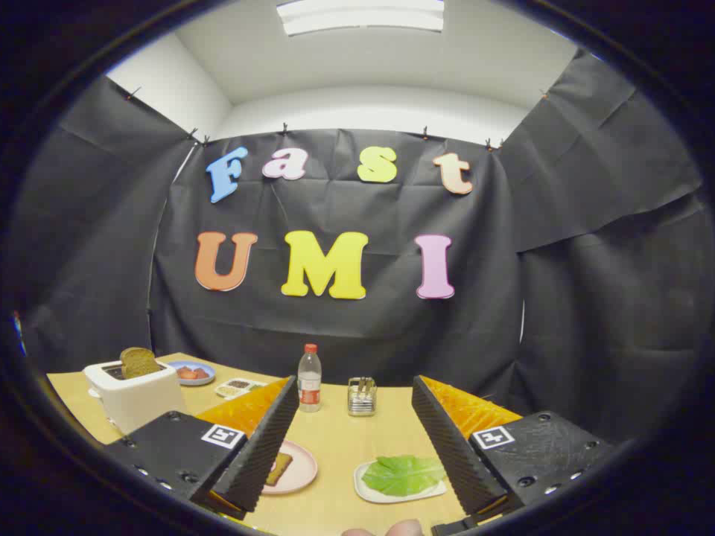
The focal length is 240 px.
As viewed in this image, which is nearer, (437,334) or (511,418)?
(511,418)

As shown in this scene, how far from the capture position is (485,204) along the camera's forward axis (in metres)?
0.987

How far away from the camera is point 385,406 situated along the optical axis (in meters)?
0.568

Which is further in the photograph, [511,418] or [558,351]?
[558,351]

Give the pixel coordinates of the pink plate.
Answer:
(303, 467)

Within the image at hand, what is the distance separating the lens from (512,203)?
3.148 ft

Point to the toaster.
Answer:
(135, 394)

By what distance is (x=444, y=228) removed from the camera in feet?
3.233

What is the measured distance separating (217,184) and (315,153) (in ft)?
1.801

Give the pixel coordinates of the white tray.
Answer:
[364,489]

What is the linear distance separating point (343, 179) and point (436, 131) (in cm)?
70.5

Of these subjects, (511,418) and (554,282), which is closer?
(511,418)

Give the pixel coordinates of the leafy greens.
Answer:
(404, 473)

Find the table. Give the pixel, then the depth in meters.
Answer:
[337, 439], 0.388 meters

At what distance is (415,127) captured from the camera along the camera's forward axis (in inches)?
45.38

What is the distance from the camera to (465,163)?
1.052m

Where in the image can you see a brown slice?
(140, 362)

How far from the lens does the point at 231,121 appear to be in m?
1.273

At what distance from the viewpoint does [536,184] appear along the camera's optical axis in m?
0.766

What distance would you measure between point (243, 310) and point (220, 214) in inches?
21.61

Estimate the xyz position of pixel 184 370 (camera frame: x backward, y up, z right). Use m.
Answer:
(-0.594, -0.406, -0.615)

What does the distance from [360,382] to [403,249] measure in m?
0.641

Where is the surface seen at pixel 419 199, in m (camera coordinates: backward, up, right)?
(-1.018, 0.354, 0.278)
